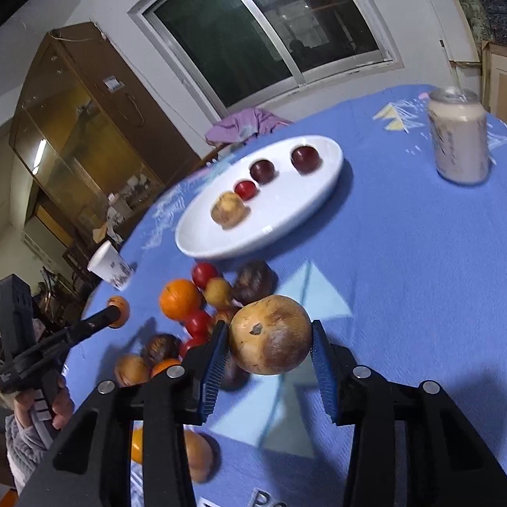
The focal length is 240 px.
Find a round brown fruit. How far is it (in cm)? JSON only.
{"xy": [270, 334], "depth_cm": 10.2}
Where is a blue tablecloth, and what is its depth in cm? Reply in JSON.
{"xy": [444, 273], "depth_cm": 14.3}
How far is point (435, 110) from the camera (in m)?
0.142
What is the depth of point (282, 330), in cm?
10.1
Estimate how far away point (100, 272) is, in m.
0.377
